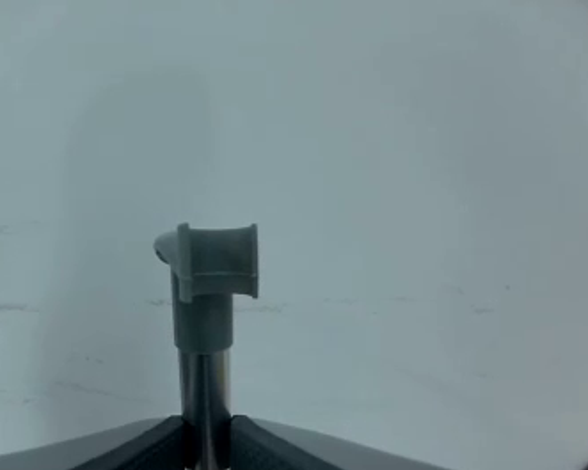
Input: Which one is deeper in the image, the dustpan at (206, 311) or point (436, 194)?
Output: point (436, 194)
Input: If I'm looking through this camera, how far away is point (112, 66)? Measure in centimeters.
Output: 29.6
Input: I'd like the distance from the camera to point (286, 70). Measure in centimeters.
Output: 31.8
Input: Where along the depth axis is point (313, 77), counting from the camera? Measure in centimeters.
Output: 32.0
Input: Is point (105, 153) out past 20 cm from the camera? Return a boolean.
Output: true
